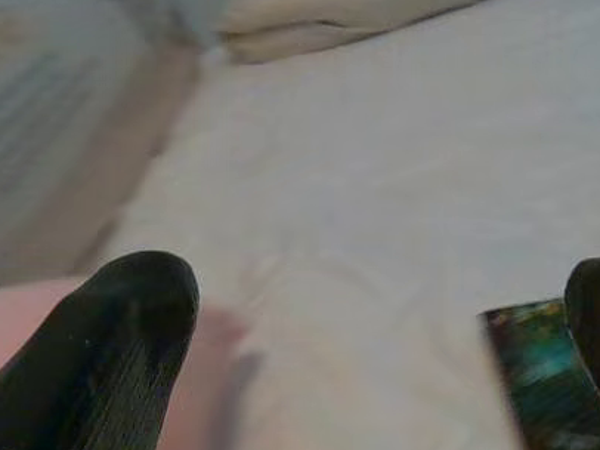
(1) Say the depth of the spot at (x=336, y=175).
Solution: 64.1 cm
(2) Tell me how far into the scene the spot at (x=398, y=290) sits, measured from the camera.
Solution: 45.1 cm
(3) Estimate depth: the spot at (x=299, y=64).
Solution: 97.2 cm
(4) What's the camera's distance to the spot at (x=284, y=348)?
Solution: 43.5 cm
